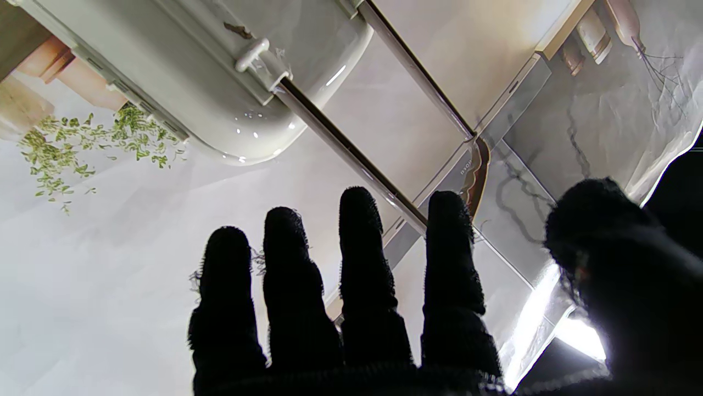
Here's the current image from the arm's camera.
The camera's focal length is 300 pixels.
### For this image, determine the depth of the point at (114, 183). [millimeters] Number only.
430

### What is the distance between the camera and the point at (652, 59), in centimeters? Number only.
69.7

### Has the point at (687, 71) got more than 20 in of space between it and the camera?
Yes

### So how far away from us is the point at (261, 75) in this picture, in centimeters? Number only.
17.6

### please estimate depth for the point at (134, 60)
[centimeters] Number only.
17.5

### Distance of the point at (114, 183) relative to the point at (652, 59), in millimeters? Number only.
1135

